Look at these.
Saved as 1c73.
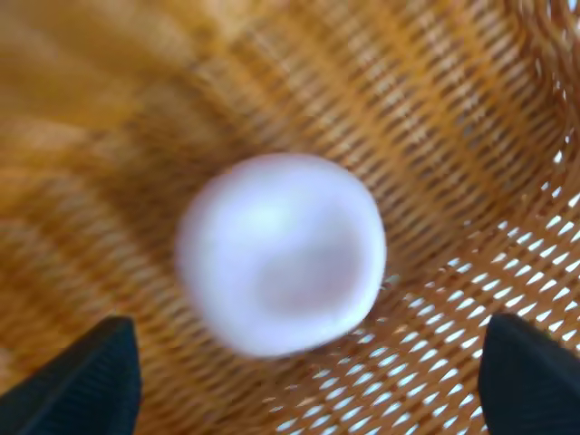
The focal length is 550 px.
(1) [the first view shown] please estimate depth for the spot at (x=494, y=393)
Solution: approx. 4.6 in
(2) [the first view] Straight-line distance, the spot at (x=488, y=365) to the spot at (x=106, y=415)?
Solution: approx. 3.1 in
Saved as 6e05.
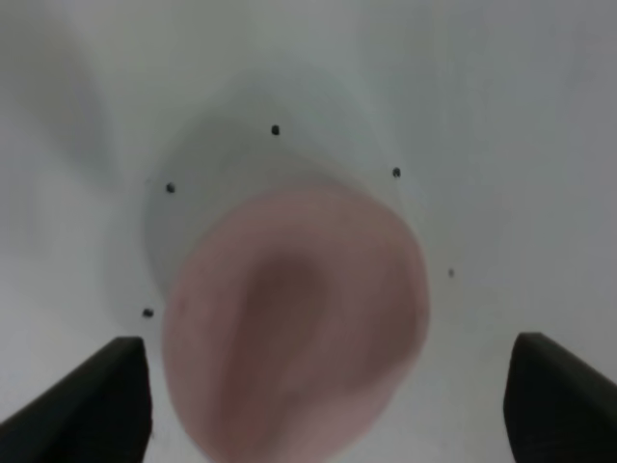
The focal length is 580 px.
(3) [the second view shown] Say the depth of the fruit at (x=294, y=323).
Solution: approx. 6.6 in
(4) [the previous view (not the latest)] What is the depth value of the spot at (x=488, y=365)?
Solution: approx. 4.7 in
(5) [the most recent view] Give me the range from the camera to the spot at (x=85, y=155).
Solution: approx. 6.1 in
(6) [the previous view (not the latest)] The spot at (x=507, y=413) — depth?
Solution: approx. 4.4 in
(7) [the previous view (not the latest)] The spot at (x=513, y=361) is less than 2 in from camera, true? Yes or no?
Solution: no
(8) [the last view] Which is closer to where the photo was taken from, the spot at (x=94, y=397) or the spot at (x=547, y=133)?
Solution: the spot at (x=94, y=397)
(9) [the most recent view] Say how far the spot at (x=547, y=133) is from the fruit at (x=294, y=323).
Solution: approx. 3.5 in
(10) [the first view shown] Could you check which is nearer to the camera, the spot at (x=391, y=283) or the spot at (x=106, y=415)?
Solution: the spot at (x=106, y=415)
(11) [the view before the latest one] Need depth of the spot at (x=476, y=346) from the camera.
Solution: approx. 8.5 in
